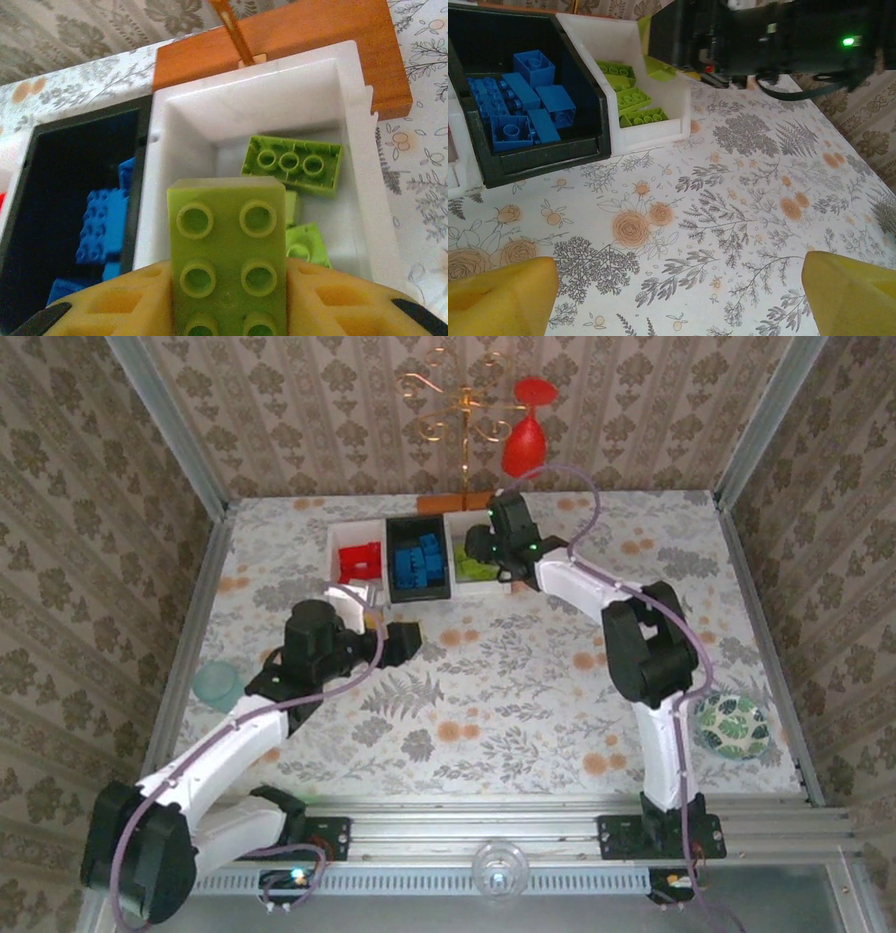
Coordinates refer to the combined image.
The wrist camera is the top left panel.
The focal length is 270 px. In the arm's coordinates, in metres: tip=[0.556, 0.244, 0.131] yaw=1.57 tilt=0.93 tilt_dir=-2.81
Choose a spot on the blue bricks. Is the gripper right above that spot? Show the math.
Blue bricks: at (105, 217)
Where the gripper would land: (229, 271)
Offset right in the image ≈ -0.145 m
Offset up in the image ≈ 0.051 m
Image right, in the arm's axes = (cos(yaw), sin(yaw)) = (cos(1.57), sin(1.57)) = (0.001, 1.000)
Image up, in the arm's axes = (-sin(yaw), cos(yaw)) = (-1.000, 0.001)
Move = offset right × image right + offset up × image up = -0.145 × (0.001, 1.000) + 0.051 × (-1.000, 0.001) = (-0.051, -0.145) m
Target = tip + move = (0.556, 0.244) + (-0.051, -0.145) = (0.505, 0.099) m
Distance to move = √((-0.051)² + (-0.145)²) = 0.154 m
Lined up (within 0.02 m)? 0.154 ≥ 0.02, so no
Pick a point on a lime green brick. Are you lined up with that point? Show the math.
Lime green brick: at (227, 252)
Where the gripper would land: (229, 271)
Offset right in the image ≈ 0.009 m
Offset up in the image ≈ 0.003 m
Image right, in the arm's axes = (cos(yaw), sin(yaw)) = (cos(1.57), sin(1.57)) = (0.001, 1.000)
Image up, in the arm's axes = (-sin(yaw), cos(yaw)) = (-1.000, 0.001)
Move = offset right × image right + offset up × image up = 0.009 × (0.001, 1.000) + 0.003 × (-1.000, 0.001) = (-0.003, 0.009) m
Target = tip + move = (0.556, 0.244) + (-0.003, 0.009) = (0.553, 0.253) m
Distance to move = √((-0.003)² + 0.009²) = 0.009 m
Lined up (within 0.02 m)? 0.009 < 0.02, so yes
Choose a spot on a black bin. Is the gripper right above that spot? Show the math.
Black bin: at (70, 147)
Where the gripper would land: (229, 271)
Offset right in the image ≈ -0.159 m
Offset up in the image ≈ 0.104 m
Image right, in the arm's axes = (cos(yaw), sin(yaw)) = (cos(1.57), sin(1.57)) = (0.001, 1.000)
Image up, in the arm's axes = (-sin(yaw), cos(yaw)) = (-1.000, 0.001)
Move = offset right × image right + offset up × image up = -0.159 × (0.001, 1.000) + 0.104 × (-1.000, 0.001) = (-0.104, -0.159) m
Target = tip + move = (0.556, 0.244) + (-0.104, -0.159) = (0.452, 0.085) m
Distance to move = √((-0.104)² + (-0.159)²) = 0.190 m
Lined up (within 0.02 m)? 0.190 ≥ 0.02, so no
